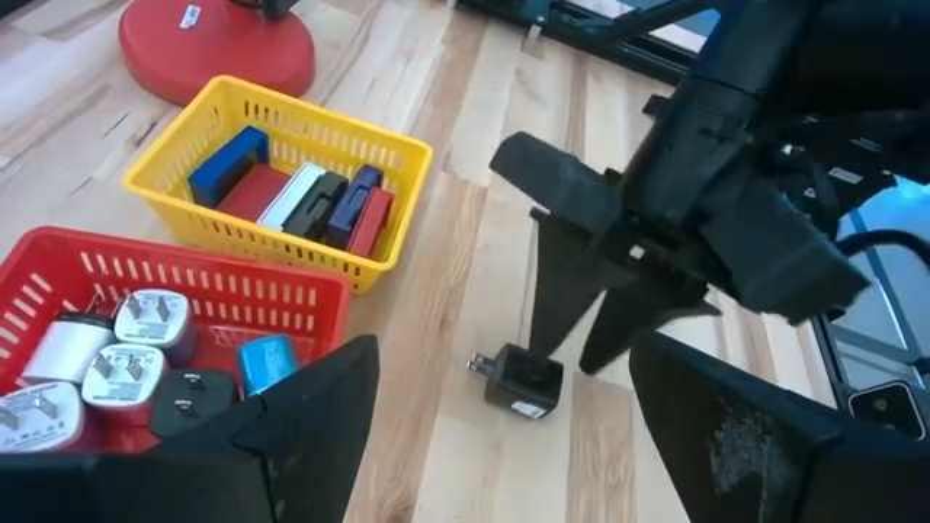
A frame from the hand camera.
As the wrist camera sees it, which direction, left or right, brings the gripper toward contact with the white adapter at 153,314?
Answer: Left.
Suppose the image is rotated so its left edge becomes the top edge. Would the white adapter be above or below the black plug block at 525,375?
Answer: Above.
